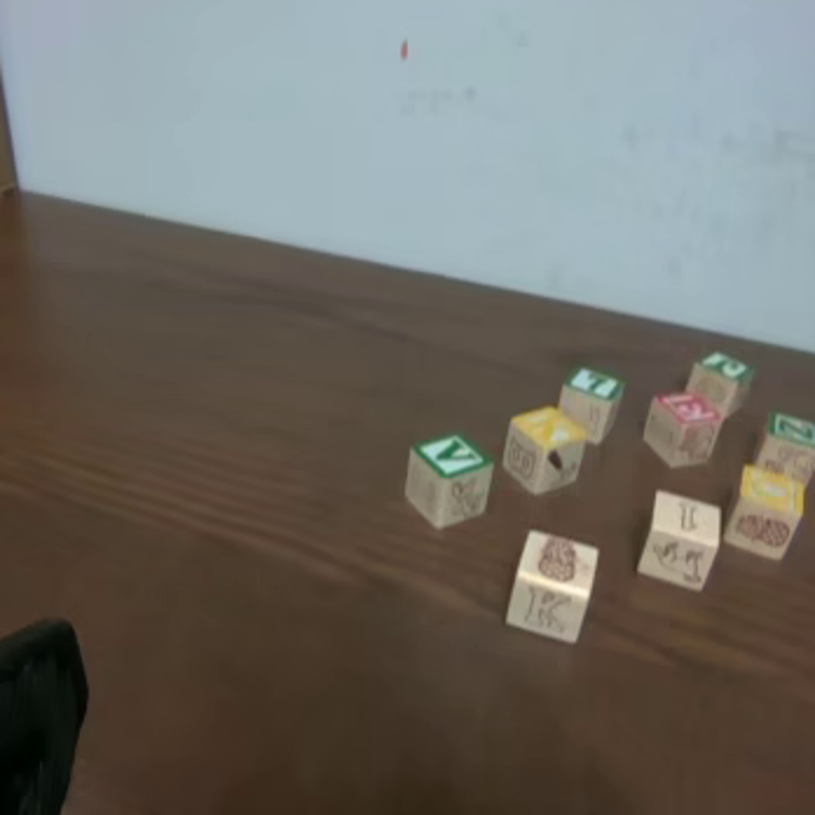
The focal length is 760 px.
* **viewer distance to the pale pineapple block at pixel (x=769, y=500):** 14 inches
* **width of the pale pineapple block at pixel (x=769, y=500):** 1 inch
